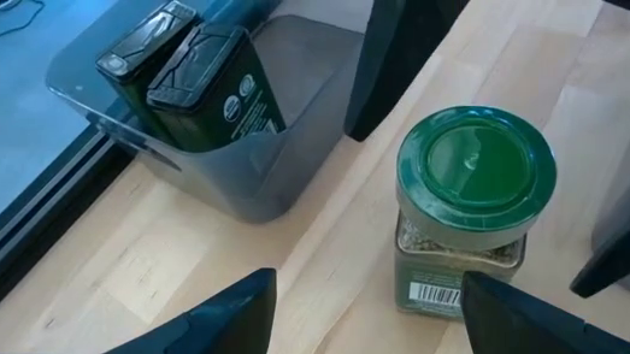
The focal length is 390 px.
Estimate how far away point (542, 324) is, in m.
0.073
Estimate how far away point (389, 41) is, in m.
0.117
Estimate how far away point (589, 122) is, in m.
0.237
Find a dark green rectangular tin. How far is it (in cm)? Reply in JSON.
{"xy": [210, 95], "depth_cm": 18.4}
